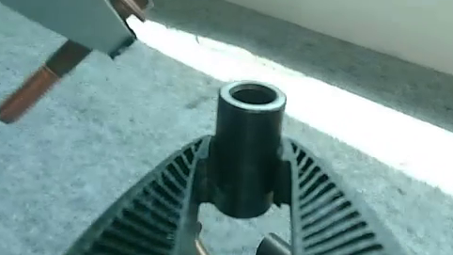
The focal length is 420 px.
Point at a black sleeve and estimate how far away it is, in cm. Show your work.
Position in the image: (250, 118)
Edge pixels: (237, 217), (254, 81)
Apparent span = √((254 - 237)² + (217 - 81)²) = 137 px
Real span ≈ 3.8 cm
Depth = focal length · real span / apparent span = 420 · 3.8 / 137 = 11.6 cm
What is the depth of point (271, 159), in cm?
11.6
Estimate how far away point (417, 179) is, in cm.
32.3
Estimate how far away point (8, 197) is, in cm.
28.7
